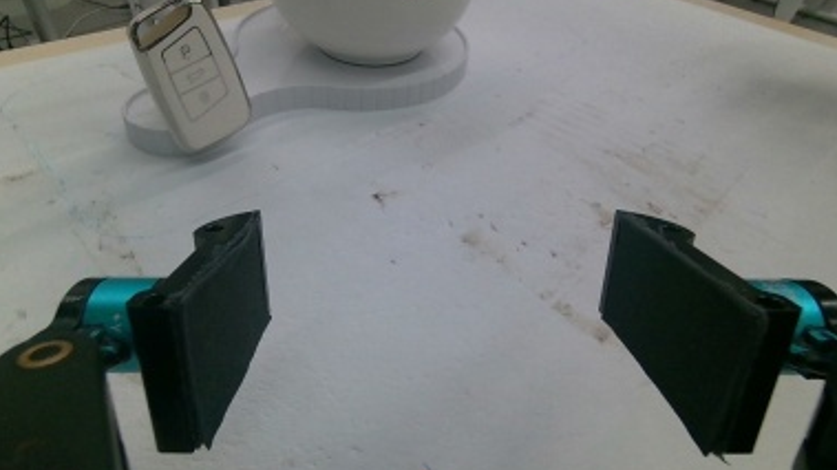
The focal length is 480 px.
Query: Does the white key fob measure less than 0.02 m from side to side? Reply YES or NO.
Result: NO
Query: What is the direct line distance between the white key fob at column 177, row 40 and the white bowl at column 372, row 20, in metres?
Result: 0.109
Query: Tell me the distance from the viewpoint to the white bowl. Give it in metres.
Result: 0.275
